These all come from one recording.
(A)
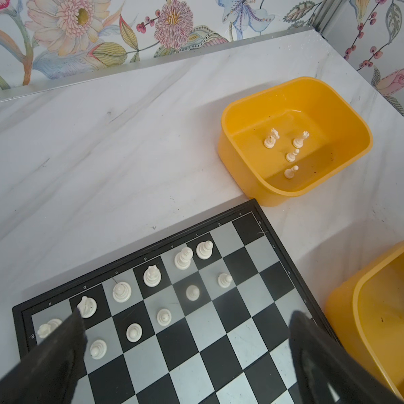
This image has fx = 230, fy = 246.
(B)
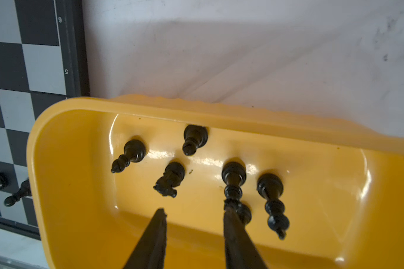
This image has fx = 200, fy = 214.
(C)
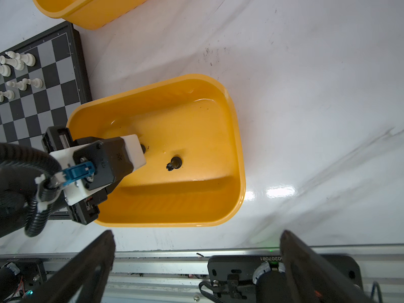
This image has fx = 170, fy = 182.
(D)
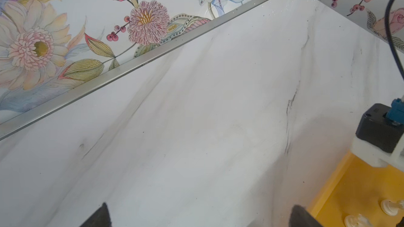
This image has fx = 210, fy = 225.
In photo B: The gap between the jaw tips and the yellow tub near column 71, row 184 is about 113 millimeters.
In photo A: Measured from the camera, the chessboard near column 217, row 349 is 248 millimeters away.
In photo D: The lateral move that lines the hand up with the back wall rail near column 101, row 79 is 175 millimeters left.
